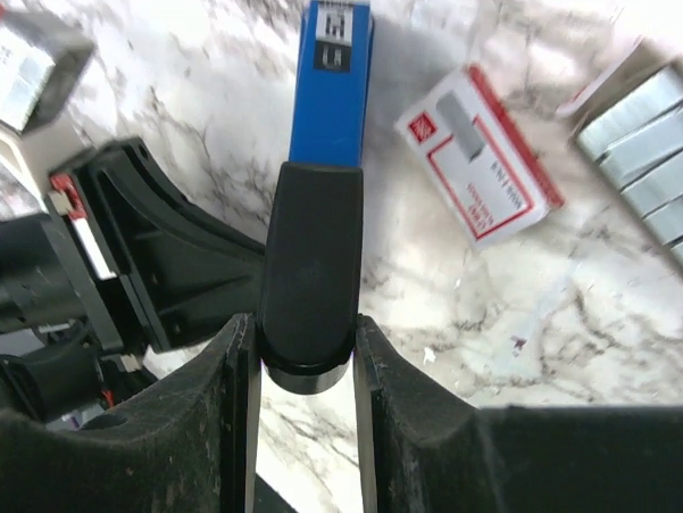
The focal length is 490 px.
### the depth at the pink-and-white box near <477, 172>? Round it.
8 in

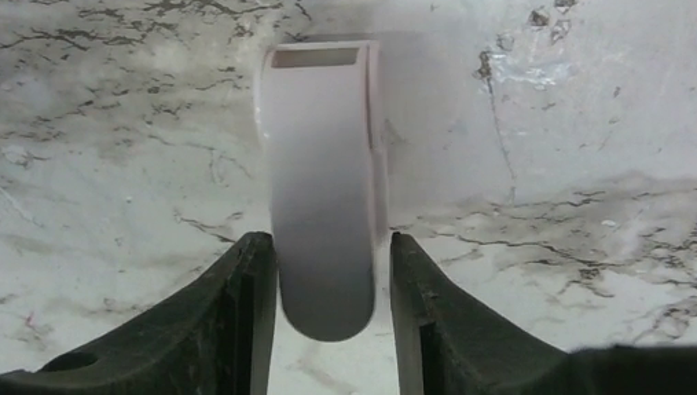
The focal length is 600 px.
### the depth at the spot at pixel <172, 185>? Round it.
7 in

